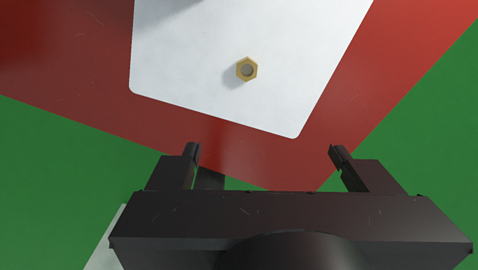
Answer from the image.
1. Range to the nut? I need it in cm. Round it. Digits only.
40
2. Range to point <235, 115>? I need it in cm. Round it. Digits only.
45
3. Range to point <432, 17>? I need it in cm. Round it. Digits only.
36
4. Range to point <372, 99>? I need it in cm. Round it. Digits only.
44
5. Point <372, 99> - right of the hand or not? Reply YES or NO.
YES.
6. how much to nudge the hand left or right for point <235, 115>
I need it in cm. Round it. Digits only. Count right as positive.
-3
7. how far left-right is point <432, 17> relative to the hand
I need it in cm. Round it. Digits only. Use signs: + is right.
+31
